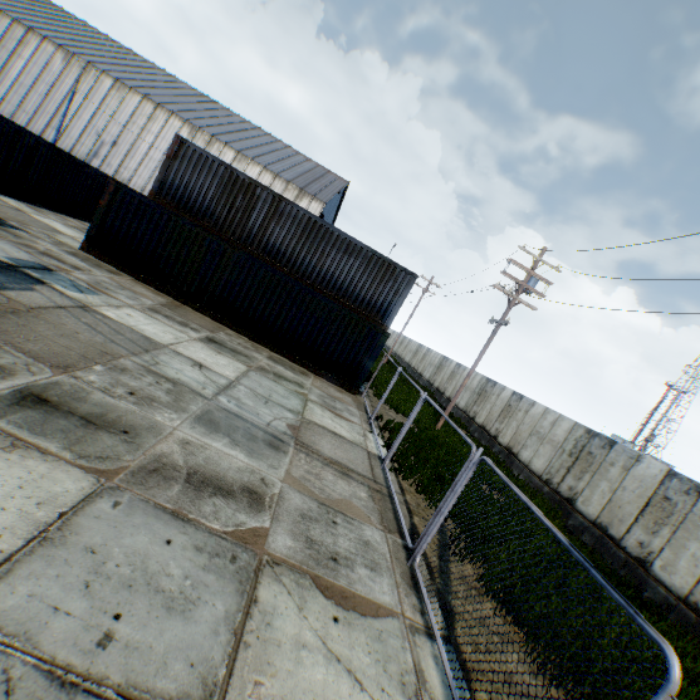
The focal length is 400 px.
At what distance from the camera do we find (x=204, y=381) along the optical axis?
9.28m

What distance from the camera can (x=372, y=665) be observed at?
3.99m

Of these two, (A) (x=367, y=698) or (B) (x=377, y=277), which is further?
(B) (x=377, y=277)

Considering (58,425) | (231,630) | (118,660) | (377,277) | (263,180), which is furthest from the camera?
(263,180)

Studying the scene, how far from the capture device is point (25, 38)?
39880 millimetres

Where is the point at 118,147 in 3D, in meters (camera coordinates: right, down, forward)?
(-22.42, -19.53, 40.25)

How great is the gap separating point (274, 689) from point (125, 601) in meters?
1.47

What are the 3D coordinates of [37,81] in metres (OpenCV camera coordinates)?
(-29.62, -25.36, 39.66)

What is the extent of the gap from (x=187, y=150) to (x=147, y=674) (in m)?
19.6

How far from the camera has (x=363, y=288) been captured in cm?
1897

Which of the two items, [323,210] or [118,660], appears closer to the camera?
[118,660]

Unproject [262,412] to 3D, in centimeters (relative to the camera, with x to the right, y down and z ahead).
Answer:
(-204, 148, 930)

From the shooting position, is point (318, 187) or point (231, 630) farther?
point (318, 187)

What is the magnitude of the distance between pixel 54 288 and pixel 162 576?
9.07 metres

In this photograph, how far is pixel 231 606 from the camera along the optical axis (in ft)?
12.5

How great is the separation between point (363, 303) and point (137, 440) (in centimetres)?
1431

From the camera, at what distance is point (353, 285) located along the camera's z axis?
1895cm

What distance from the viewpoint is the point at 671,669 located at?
245 centimetres

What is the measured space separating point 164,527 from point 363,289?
15618mm

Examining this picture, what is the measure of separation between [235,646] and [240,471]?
303 centimetres

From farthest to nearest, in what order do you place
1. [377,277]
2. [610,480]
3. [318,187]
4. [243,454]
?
[318,187]
[377,277]
[610,480]
[243,454]

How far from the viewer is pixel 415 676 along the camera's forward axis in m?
4.14

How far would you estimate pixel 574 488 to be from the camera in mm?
15238
